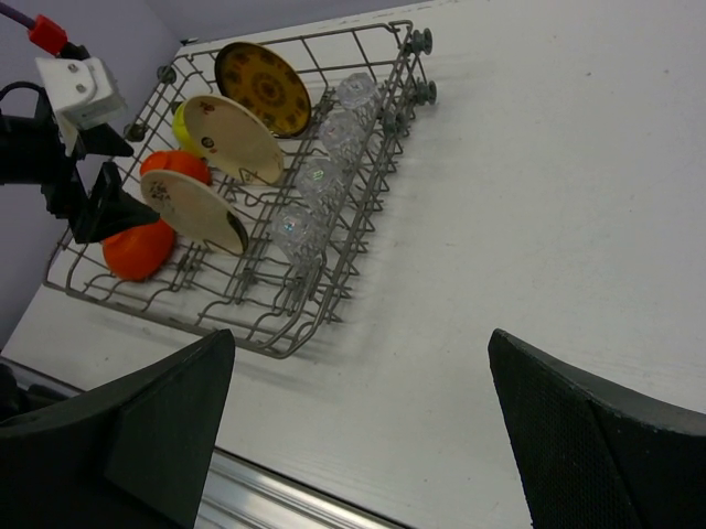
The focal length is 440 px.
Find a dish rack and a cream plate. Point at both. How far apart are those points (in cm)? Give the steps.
Dish rack: pixel (250, 294), depth ≈ 54.5 cm
Cream plate: pixel (224, 129), depth ≈ 58.4 cm
Difference in the image plane ≈ 22.6 cm
Depth difference = 58.4 − 54.5 = 3.9 cm
Distance = √(difference in the image plane² + depth difference²) = √(22.6² + 3.9²) = 22.9 cm
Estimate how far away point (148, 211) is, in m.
0.439
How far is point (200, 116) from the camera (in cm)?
57.2
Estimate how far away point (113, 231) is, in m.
0.431
